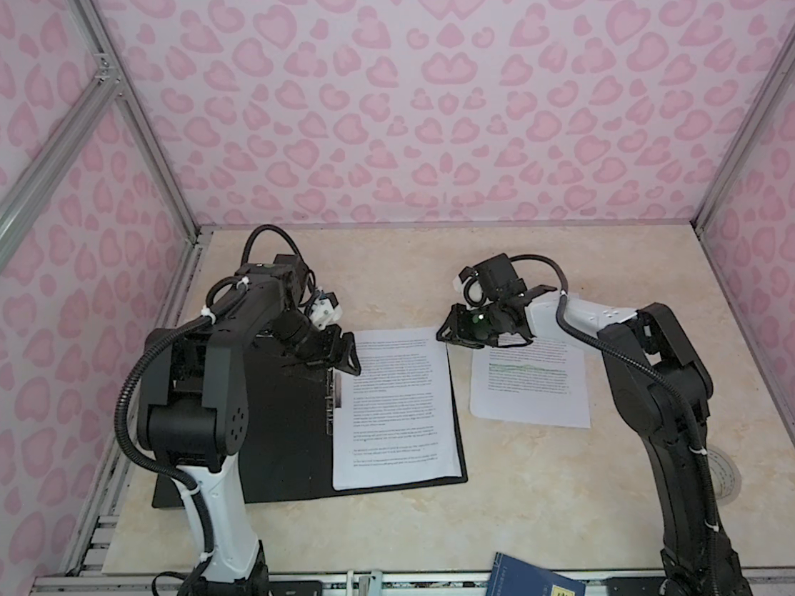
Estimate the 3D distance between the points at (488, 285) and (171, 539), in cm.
62.8
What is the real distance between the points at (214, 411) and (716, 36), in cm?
99.7
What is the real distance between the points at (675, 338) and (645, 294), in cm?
53.3
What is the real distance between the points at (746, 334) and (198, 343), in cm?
105.2
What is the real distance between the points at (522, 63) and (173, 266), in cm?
85.9
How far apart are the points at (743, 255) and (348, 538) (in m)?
0.97
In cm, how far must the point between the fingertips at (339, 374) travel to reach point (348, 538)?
25.8
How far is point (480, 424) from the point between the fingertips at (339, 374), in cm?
26.1
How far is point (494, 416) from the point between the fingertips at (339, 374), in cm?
28.1
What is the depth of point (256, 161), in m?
1.12
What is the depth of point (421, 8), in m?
0.90
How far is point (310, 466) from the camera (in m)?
0.87
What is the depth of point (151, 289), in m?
1.11
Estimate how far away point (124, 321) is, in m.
1.02
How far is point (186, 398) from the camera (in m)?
0.54
